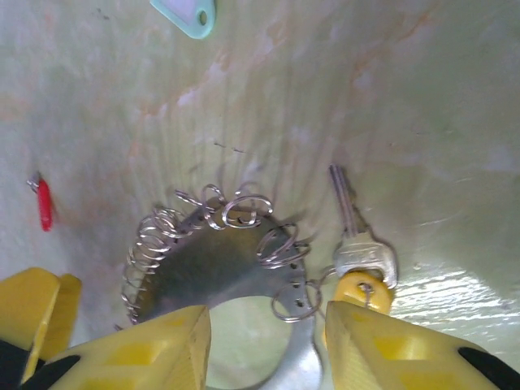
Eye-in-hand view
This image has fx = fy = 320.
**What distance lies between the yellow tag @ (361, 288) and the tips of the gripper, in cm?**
5.2 centimeters

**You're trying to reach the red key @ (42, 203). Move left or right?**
Left

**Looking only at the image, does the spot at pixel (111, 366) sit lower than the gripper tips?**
Yes

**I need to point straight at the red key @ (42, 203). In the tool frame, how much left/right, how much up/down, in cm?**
Left: 20.6 centimeters, down: 5.6 centimeters

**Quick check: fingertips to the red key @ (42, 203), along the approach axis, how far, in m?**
0.191 meters

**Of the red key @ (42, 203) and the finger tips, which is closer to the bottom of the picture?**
The finger tips

